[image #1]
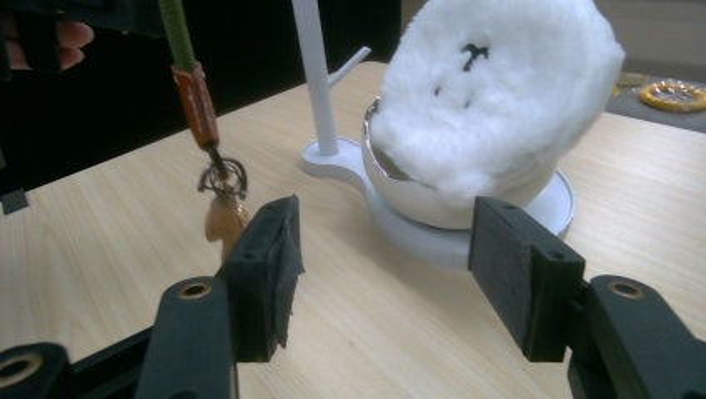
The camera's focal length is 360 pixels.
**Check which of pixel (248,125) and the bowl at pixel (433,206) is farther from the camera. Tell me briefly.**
Pixel (248,125) is further.

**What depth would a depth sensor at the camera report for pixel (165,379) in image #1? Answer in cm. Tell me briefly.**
About 4.9 cm from the camera.

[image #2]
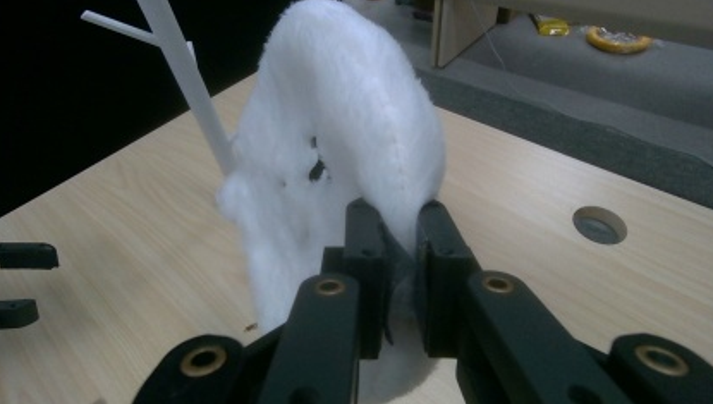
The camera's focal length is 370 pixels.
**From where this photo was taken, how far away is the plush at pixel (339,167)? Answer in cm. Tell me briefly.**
Looks like 11.2 cm.

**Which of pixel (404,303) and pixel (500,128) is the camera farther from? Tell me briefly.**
I'd go with pixel (500,128).

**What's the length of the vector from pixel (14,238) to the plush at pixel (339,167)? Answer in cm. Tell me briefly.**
Roughly 49.8 cm.

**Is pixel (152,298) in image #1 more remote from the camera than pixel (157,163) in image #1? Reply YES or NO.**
NO

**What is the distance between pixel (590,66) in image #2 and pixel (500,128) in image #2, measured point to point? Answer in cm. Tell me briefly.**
It's about 67.8 cm.

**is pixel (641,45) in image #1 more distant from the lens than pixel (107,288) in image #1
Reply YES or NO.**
YES

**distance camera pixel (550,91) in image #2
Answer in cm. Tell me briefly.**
166.4 cm, roughly.

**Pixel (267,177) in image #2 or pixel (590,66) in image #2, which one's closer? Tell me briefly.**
The closer one is pixel (267,177) in image #2.

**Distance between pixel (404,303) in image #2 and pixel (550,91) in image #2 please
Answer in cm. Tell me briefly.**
Roughly 186.7 cm.

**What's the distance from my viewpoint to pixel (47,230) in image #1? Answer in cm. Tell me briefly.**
The camera is 33.5 cm from pixel (47,230) in image #1.

